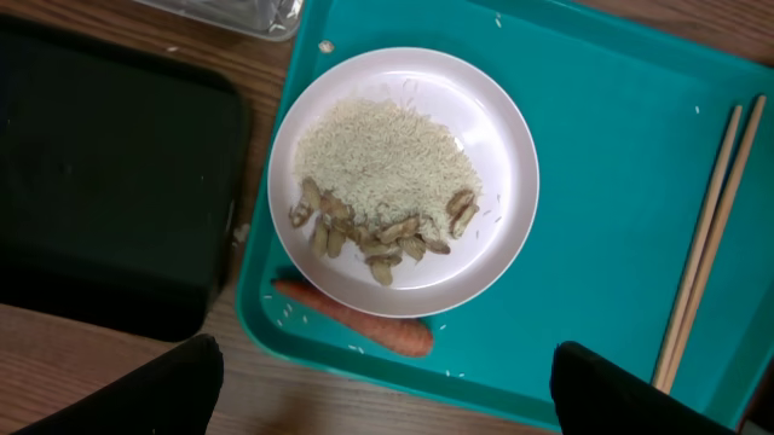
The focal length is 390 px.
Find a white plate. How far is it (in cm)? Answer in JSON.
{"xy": [420, 77], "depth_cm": 27.0}
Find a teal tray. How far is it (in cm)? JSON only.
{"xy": [624, 92], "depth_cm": 27.8}
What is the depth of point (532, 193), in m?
0.281
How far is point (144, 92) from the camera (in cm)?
27.4
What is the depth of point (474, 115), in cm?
27.7
